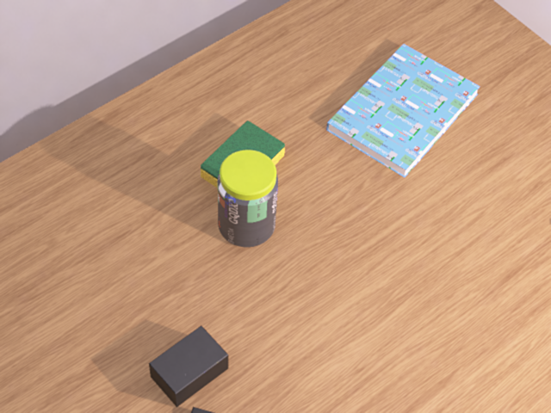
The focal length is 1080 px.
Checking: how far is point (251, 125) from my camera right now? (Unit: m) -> I'd say 1.50 metres.
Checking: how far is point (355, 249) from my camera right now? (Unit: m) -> I'd say 1.42 metres.
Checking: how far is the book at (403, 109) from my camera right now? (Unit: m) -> I'd say 1.54 metres.
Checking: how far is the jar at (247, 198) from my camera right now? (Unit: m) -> I'd say 1.32 metres.
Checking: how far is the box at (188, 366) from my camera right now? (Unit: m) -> I'd say 1.27 metres.
